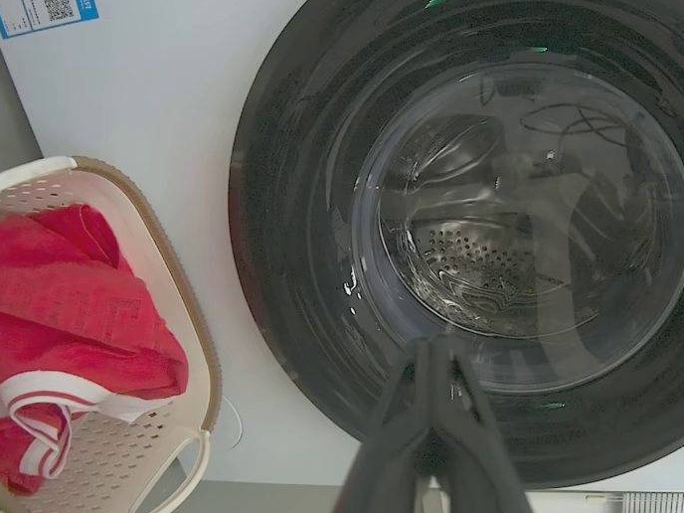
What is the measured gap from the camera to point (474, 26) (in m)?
0.319

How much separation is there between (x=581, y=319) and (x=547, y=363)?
0.051 meters

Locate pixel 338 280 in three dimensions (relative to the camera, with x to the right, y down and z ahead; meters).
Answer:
(-0.002, 0.021, 0.429)

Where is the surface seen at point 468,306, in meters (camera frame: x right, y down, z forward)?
(0.117, 0.047, 0.441)

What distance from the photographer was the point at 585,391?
15.58 inches

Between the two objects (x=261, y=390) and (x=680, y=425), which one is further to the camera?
(x=261, y=390)

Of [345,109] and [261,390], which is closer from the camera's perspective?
[345,109]

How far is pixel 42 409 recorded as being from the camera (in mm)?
370

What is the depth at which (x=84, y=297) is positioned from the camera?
361mm

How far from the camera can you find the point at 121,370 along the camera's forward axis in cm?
36.9

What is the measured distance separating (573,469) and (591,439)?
0.109 feet

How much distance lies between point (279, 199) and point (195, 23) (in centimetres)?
14.3

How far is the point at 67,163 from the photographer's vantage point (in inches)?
14.41

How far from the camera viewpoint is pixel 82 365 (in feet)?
1.158

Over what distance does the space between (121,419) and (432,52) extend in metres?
0.393

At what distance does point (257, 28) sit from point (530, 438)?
40.5cm

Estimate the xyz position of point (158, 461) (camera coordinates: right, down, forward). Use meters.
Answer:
(-0.156, 0.179, 0.458)

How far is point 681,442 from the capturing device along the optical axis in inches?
14.20

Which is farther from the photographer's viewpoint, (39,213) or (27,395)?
(39,213)

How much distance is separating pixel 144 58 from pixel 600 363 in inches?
17.79

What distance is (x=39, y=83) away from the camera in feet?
1.500
